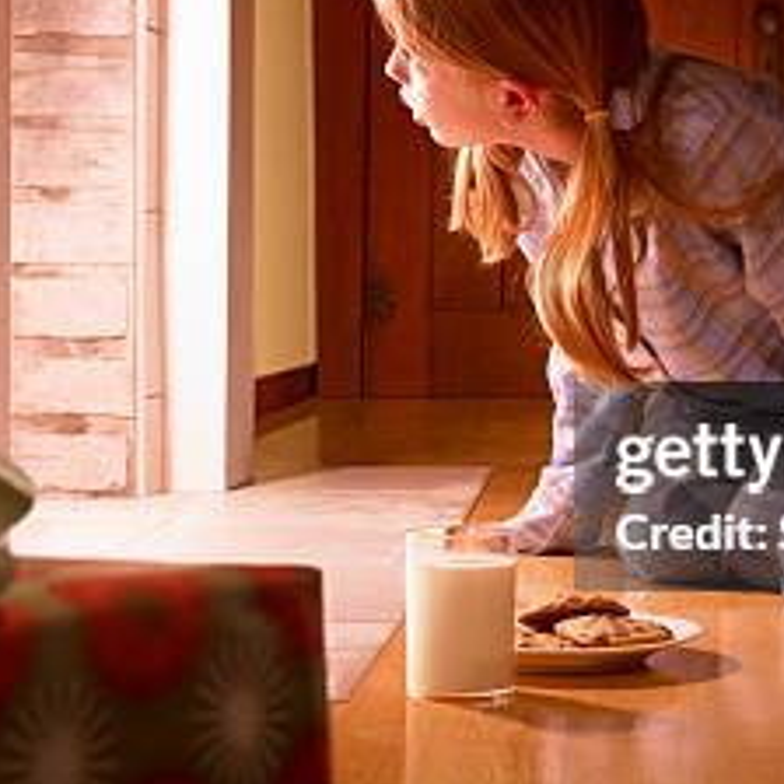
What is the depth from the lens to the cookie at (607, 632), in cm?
186.2
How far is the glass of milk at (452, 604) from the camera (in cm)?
176.2
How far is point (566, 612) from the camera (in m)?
1.931
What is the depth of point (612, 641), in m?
1.831
